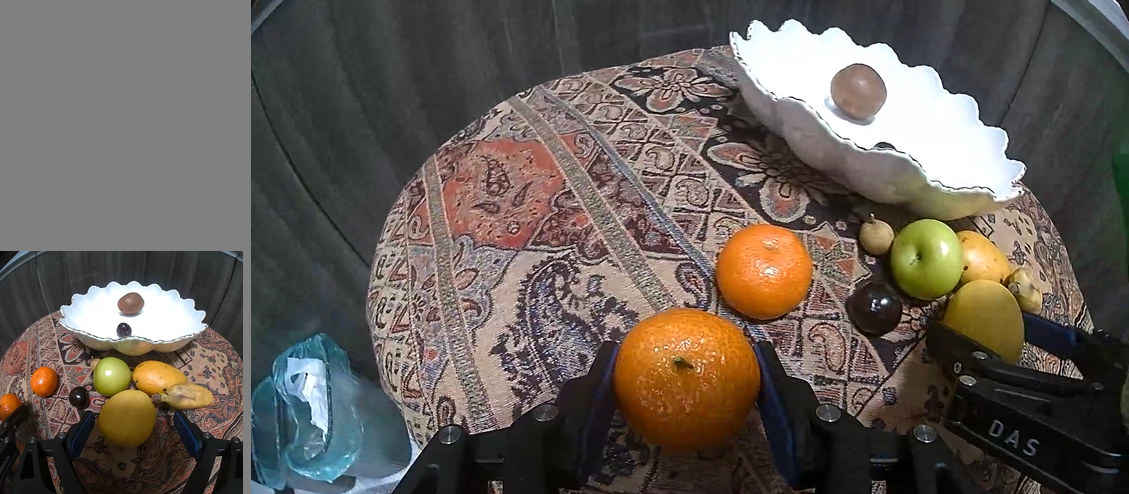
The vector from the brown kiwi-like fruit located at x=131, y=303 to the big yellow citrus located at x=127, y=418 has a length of 0.230 m.
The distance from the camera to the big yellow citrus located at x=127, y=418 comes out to 0.087 m.
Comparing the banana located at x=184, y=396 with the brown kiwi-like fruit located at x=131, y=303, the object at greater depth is the brown kiwi-like fruit.
